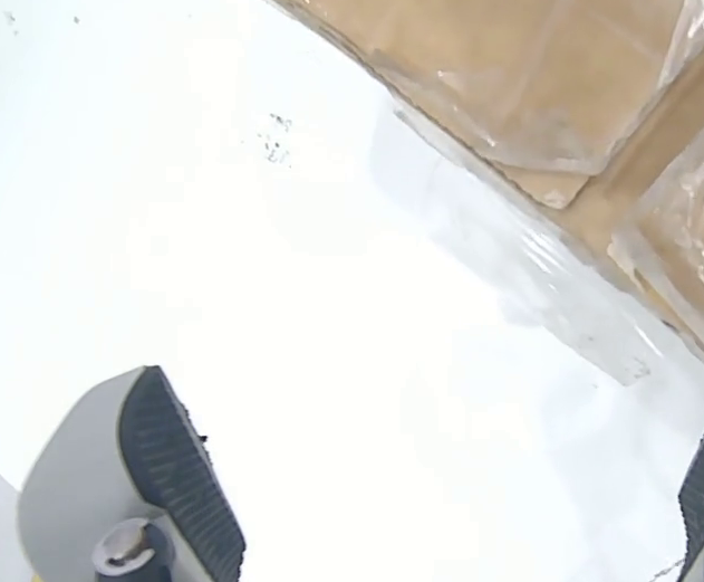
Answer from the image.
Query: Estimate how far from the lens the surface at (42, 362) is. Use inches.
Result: 16.9 in
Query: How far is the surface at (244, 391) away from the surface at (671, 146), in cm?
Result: 30.6 cm
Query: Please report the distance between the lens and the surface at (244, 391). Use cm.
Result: 34.3 cm
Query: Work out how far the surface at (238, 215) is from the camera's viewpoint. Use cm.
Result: 31.5 cm
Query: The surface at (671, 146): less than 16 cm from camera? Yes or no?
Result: yes
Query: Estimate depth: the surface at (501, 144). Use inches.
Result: 3.2 in
